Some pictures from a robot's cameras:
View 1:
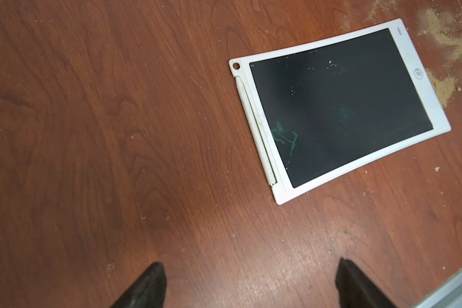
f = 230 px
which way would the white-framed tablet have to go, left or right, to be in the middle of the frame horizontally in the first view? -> Left.
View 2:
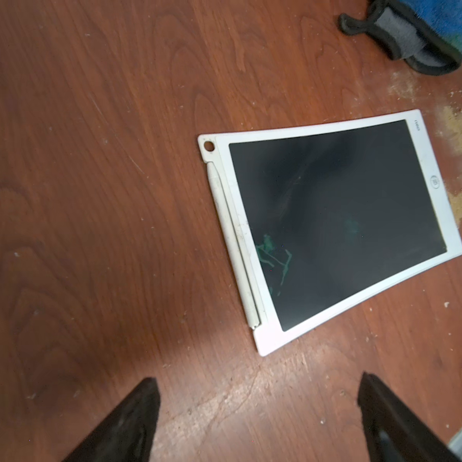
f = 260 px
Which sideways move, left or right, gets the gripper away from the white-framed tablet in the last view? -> Left.
